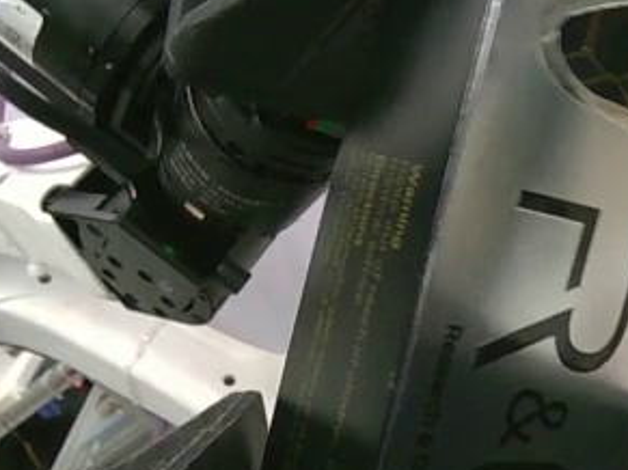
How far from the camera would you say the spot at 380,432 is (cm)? 10.8 cm.
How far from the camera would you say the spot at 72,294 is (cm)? 49.1 cm.
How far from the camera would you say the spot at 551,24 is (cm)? 10.4 cm.
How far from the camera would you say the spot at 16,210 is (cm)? 37.2 cm.
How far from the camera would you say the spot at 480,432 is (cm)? 11.3 cm.
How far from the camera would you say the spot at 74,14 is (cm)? 25.0 cm.
